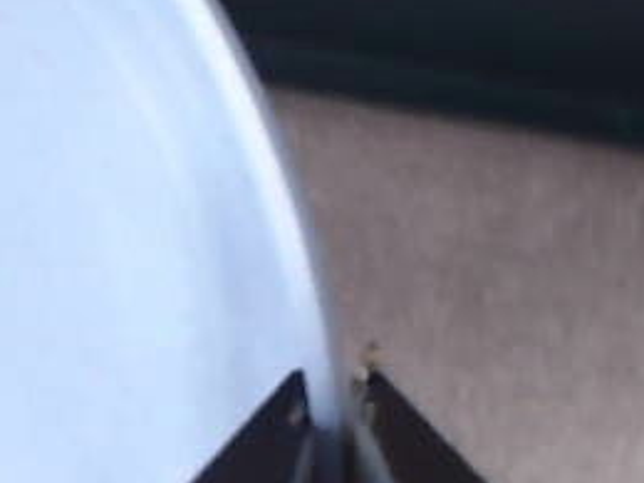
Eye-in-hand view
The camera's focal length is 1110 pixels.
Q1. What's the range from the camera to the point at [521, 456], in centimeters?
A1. 32.0 cm.

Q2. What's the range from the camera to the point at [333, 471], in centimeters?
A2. 12.0 cm.

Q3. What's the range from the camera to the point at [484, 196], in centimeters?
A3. 33.1 cm.

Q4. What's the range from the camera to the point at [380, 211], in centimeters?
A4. 33.8 cm.

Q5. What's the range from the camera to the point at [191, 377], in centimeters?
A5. 15.9 cm.

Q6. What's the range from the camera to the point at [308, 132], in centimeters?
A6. 34.7 cm.

